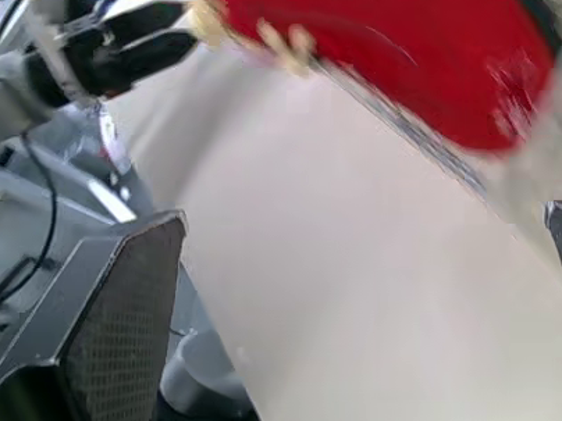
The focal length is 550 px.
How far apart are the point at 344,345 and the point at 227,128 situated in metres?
0.21

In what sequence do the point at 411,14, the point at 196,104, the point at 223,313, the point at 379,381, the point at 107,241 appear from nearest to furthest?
the point at 107,241 → the point at 411,14 → the point at 379,381 → the point at 223,313 → the point at 196,104

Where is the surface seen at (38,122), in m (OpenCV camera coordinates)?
(-0.197, -0.072, 0.459)

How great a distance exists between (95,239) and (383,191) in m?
0.23

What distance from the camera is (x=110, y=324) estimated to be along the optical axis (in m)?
0.07

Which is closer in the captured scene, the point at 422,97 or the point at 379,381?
the point at 422,97

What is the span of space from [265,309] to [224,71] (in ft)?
0.74

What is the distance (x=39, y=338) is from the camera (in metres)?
0.06

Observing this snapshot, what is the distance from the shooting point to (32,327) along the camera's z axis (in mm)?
66

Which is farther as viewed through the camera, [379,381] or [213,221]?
[213,221]

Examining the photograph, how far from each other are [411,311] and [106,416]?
0.20 metres

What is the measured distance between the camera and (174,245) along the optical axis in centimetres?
10.3

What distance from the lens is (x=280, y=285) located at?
0.32 m

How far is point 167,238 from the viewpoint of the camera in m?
0.10

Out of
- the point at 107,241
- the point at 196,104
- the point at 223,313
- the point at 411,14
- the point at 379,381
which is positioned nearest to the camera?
the point at 107,241

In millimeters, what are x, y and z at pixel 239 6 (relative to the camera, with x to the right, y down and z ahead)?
(-13, -67, 179)

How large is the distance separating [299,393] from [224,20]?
7.20 inches

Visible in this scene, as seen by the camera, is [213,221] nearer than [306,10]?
No

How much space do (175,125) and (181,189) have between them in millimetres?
74

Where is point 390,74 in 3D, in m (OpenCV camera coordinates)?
(0.035, -0.044, 0.173)

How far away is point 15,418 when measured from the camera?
61 millimetres

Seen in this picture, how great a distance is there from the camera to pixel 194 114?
18.04 inches

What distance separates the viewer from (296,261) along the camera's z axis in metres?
0.31
